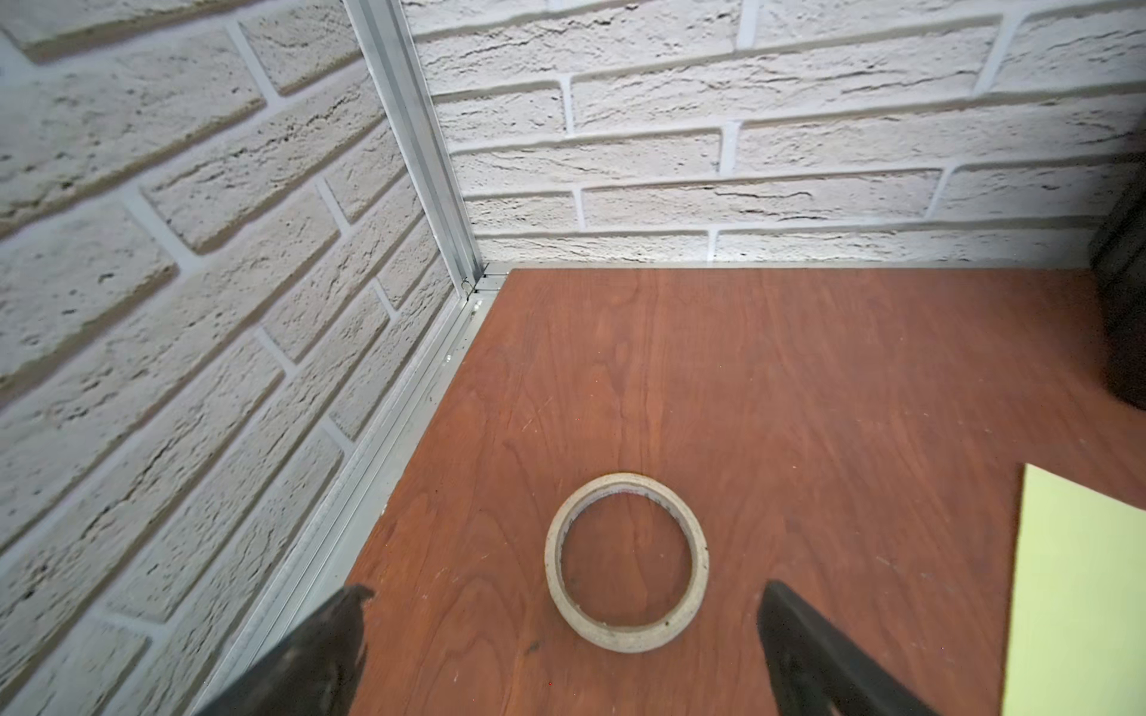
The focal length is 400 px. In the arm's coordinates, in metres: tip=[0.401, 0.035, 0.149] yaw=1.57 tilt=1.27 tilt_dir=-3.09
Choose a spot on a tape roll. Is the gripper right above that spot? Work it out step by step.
Tape roll: pixel (625, 639)
Going straight down, the gripper lands at: (613, 708)
Gap right in the image: about 0.009 m
Gap up in the image: about 0.025 m
Image right, in the arm's axes = (cos(yaw), sin(yaw)) = (cos(1.57), sin(1.57)) = (0.001, 1.000)
Image up, in the arm's axes = (-sin(yaw), cos(yaw)) = (-1.000, 0.001)
Move = gap right * image right + gap up * image up = 0.009 * (0.001, 1.000) + 0.025 * (-1.000, 0.001) = (-0.025, 0.009) m
Target = tip + move = (0.401, 0.035) + (-0.025, 0.009) = (0.376, 0.044) m
Distance to move = sqrt((-0.025)^2 + 0.009^2) = 0.027 m
Lined up (within 0.02 m)? 0.027 >= 0.02, so no
